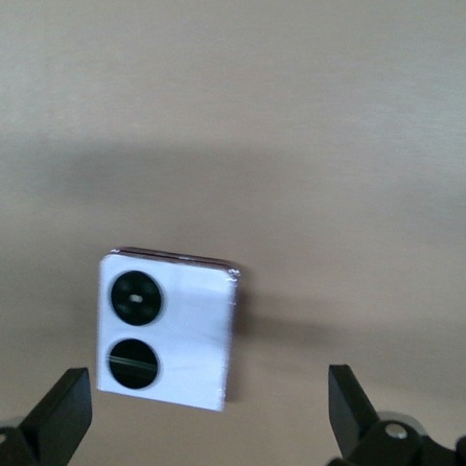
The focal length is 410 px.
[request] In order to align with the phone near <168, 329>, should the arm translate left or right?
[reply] left
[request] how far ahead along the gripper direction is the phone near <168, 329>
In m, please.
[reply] 0.057 meters
